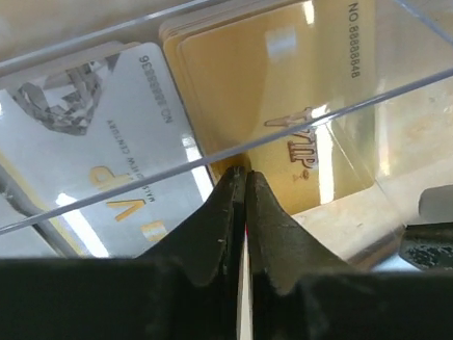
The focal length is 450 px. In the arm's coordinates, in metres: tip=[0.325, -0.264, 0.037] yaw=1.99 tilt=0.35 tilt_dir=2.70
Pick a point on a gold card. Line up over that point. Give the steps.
Gold card: at (270, 70)
Going straight down, the gripper lands at: (240, 176)
Gap right in the image ~ 0.010 m
Gap up in the image ~ 0.039 m
Image right, in the arm's axes = (cos(yaw), sin(yaw)) = (cos(1.99), sin(1.99)) = (-0.407, 0.913)
Image up, in the arm's axes = (-sin(yaw), cos(yaw)) = (-0.913, -0.407)
Move = gap right * image right + gap up * image up = 0.010 * (-0.407, 0.913) + 0.039 * (-0.913, -0.407) = (-0.040, -0.007) m
Target = tip + move = (0.325, -0.264) + (-0.040, -0.007) = (0.285, -0.271) m
Length of the move = sqrt((-0.040)**2 + (-0.007)**2) = 0.041 m
Lined up before the move (within 0.02 m)? 0.041 >= 0.02, so no
